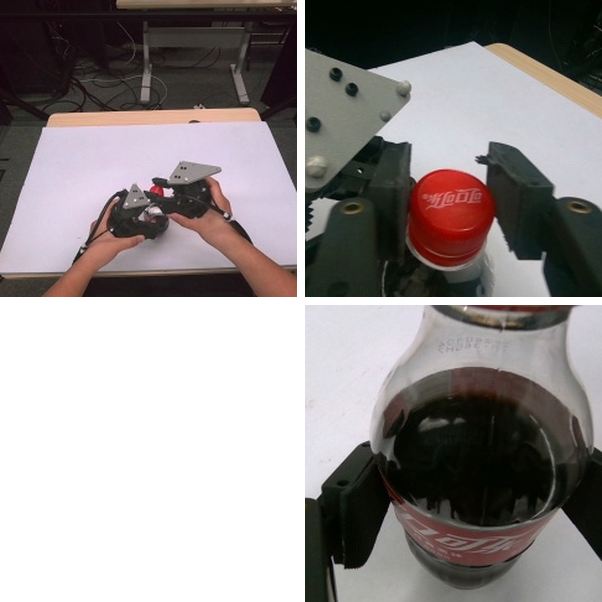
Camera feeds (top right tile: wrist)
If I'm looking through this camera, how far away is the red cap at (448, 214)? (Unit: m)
Approximately 0.094 m.
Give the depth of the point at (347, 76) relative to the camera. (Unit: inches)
3.0 in, roughly.
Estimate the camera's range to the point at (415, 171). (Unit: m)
Estimated at 0.334 m.
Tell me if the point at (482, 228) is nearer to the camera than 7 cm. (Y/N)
N
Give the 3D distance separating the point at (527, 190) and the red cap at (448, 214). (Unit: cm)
approx 2.8 cm
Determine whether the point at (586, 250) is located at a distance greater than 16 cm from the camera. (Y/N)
N
